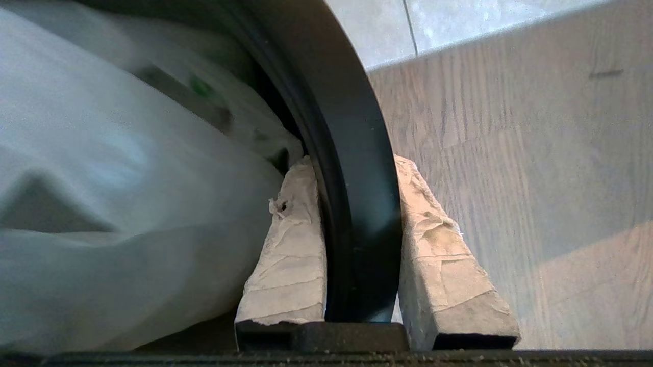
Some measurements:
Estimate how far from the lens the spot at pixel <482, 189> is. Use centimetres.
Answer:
50.3 cm
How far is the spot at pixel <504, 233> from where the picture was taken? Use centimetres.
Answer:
52.2 cm
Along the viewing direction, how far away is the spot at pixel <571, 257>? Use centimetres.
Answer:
55.8 cm
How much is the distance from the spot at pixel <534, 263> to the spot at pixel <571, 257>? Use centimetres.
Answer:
7.6 cm
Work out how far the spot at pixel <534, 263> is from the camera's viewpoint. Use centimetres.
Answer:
54.2 cm
